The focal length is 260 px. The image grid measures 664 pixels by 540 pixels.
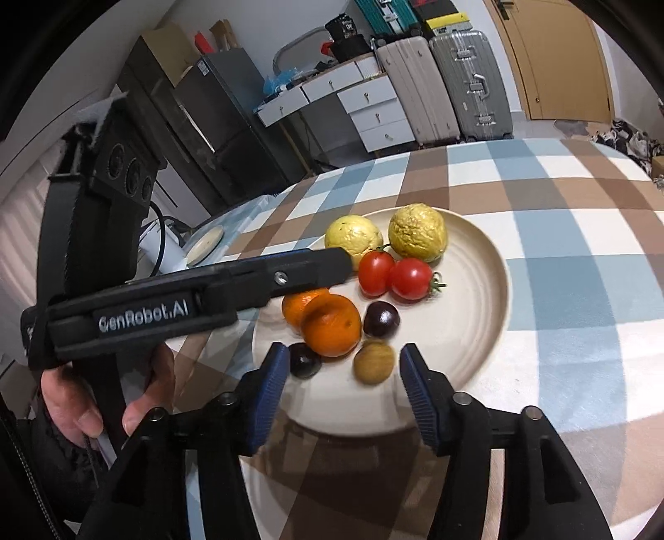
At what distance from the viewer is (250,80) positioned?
4.820 ft

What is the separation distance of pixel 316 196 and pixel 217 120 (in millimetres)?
1924

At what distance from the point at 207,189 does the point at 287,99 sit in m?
1.486

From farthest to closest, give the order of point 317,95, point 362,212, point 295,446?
point 317,95 → point 362,212 → point 295,446

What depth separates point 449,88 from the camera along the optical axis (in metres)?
1.028

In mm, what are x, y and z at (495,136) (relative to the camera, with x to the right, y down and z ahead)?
(918, -907, 1132)

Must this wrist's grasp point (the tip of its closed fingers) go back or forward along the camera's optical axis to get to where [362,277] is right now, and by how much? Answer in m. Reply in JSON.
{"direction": "forward", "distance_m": 0.064}

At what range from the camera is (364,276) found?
192 mm

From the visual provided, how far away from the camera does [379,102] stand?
4.114 feet

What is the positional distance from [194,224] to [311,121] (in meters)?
2.069

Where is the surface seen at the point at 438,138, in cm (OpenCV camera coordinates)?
(59.4, -93.4, 132.6)

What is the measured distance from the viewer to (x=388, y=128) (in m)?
1.392

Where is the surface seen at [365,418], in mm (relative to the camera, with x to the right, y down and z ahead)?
(13, 76, 133)

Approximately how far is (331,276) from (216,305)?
0.211 ft

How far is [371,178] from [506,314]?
0.319m

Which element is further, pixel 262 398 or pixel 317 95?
pixel 317 95

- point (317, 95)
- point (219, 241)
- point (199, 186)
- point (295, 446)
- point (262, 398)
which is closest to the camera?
point (262, 398)

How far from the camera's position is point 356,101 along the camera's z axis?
1284 mm

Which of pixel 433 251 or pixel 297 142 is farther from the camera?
pixel 297 142

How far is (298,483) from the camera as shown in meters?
0.127

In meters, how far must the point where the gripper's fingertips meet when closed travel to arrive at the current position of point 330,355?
0.035

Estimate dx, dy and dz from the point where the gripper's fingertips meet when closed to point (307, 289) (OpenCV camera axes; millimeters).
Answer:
(-18, -35, -12)

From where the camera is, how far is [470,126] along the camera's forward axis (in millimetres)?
1162

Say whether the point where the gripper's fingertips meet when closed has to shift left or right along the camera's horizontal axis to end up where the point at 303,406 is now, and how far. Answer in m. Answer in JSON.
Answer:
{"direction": "left", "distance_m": 0.027}

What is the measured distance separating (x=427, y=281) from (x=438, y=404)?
103 mm

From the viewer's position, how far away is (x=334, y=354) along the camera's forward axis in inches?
6.32

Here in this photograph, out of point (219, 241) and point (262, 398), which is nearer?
point (262, 398)
